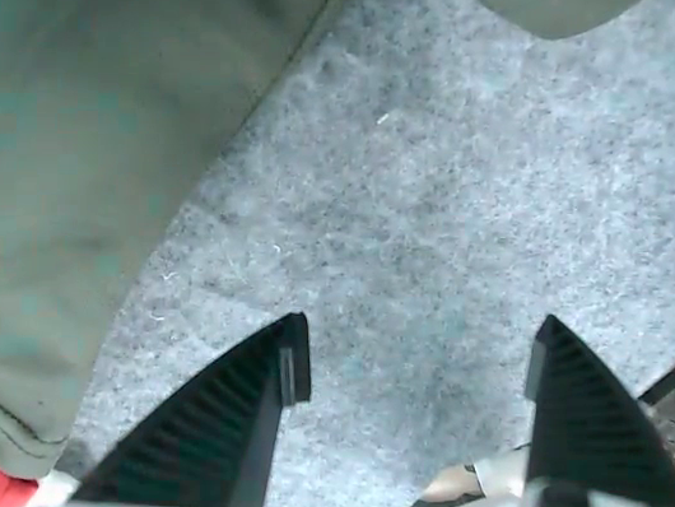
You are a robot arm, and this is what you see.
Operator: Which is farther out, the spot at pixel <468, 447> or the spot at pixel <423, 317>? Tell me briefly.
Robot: It's the spot at pixel <468, 447>.
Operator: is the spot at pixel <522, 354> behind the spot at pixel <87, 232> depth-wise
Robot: yes
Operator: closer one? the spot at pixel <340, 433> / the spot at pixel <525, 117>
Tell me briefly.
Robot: The spot at pixel <525, 117> is nearer.
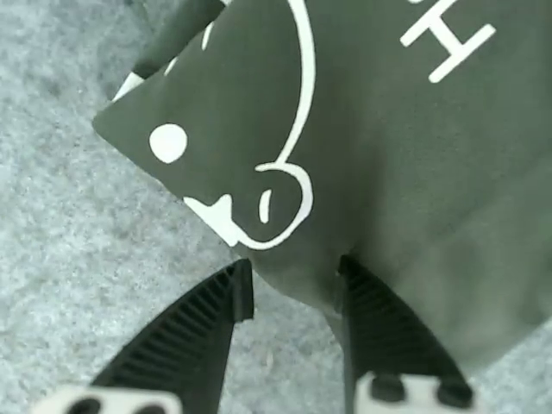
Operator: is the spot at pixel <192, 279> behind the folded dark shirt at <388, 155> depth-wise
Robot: yes
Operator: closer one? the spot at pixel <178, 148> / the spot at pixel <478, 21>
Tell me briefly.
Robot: The spot at pixel <478, 21> is nearer.
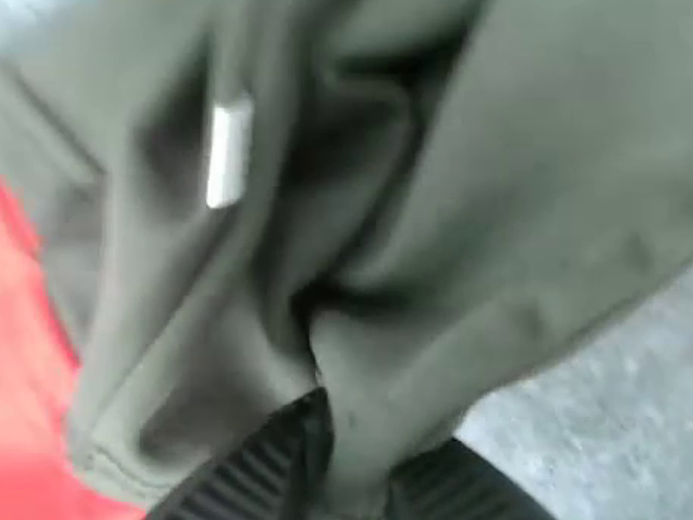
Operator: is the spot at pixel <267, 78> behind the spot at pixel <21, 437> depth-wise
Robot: no
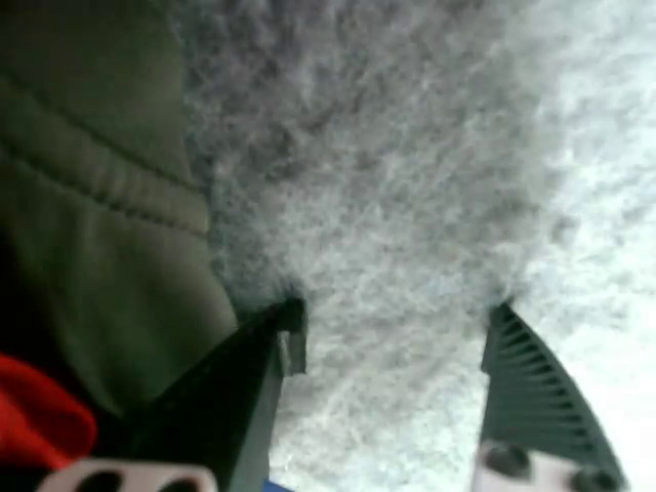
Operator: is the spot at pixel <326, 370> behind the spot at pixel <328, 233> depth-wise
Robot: yes
